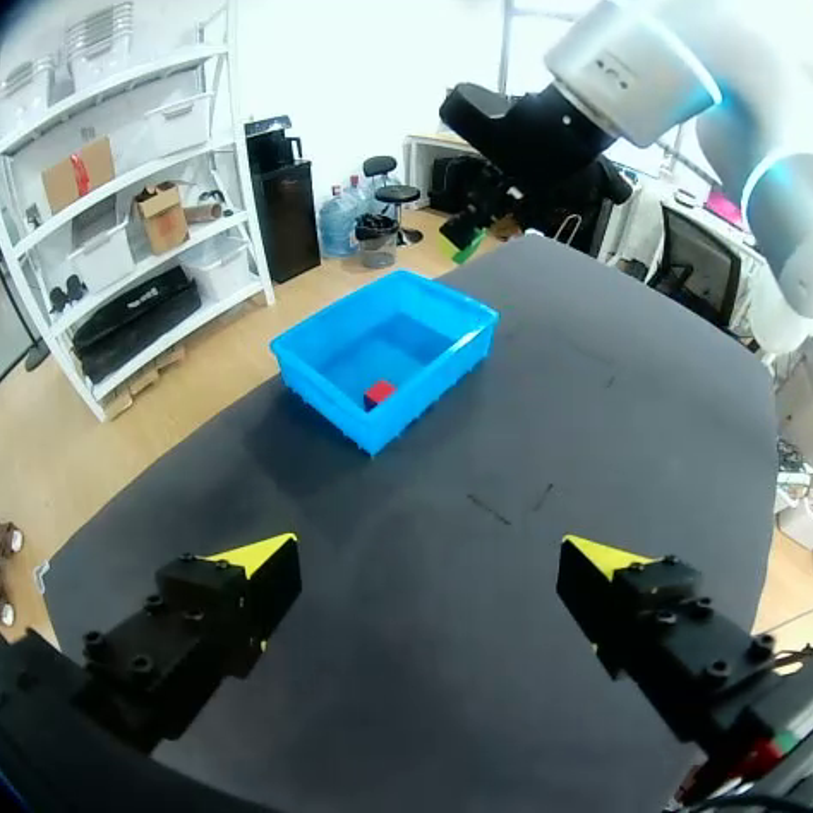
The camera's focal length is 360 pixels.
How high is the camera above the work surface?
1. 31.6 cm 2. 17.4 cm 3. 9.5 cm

1. 31.6 cm

